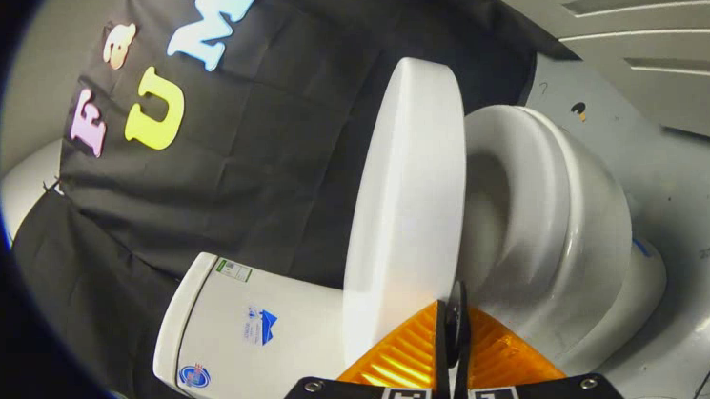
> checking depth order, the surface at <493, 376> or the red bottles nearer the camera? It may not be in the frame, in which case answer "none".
none
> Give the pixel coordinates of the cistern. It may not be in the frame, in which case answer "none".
<249, 333>
